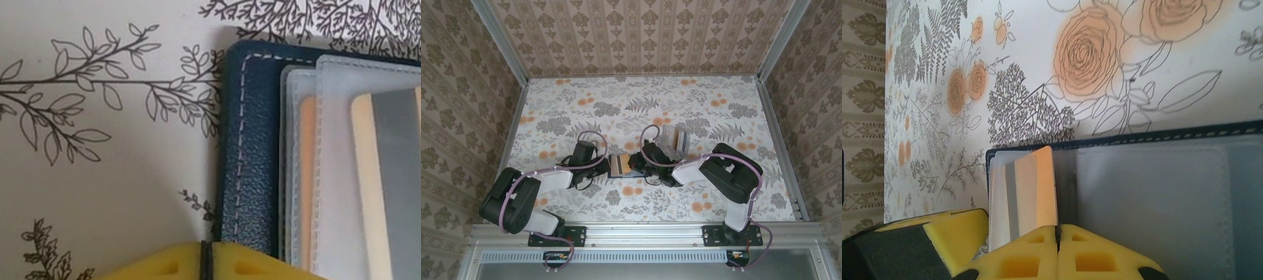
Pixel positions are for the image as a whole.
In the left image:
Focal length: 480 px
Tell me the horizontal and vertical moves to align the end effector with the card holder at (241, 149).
Lining up the fingers on the card holder at (241, 149) means moving them 0.7 centimetres right and 1.9 centimetres up.
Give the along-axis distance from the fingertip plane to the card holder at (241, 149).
In the pointing direction, the distance still to close between the jaws and the card holder at (241, 149) is 1.2 centimetres.
